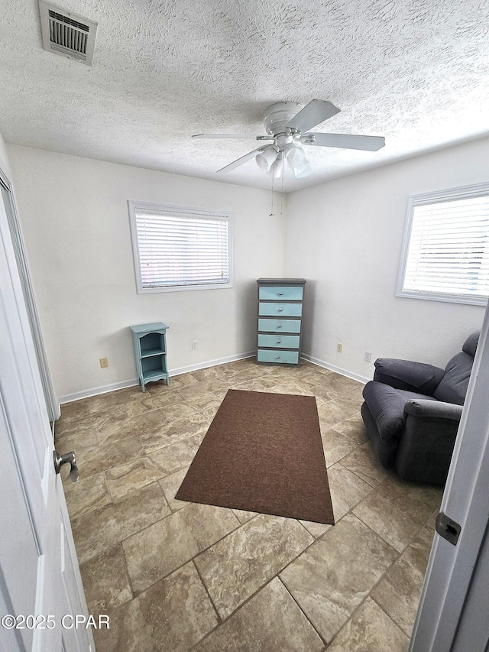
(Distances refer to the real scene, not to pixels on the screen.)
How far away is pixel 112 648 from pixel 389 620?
1.15 meters

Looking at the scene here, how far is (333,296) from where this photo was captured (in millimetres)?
3531

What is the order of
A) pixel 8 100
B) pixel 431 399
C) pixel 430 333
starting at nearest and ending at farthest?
pixel 8 100, pixel 431 399, pixel 430 333

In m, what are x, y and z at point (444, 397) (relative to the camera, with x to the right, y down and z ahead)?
(1.55, 0.56, 2.04)

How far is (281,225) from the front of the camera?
4039 mm

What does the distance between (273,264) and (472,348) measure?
271 centimetres

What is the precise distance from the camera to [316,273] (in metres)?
3.72

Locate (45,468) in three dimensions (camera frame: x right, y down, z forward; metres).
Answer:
(-0.56, 0.40, 0.74)

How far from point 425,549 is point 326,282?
112 inches

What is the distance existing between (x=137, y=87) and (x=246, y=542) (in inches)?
103

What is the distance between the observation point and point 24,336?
790mm

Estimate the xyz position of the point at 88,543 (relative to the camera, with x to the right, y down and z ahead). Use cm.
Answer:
(-85, 118, 142)

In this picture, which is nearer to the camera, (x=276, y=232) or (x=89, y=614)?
(x=89, y=614)

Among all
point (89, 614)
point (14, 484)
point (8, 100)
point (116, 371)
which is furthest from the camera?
point (116, 371)

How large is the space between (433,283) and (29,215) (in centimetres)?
385

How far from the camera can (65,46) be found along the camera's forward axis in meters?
1.21

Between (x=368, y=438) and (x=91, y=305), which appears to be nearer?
(x=368, y=438)

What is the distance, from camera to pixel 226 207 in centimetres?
349

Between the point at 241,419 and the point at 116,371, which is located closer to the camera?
the point at 241,419

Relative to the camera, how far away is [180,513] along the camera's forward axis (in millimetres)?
1594

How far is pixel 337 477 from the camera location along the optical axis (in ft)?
6.11

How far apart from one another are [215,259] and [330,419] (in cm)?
241

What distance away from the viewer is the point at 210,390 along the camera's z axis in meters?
3.11
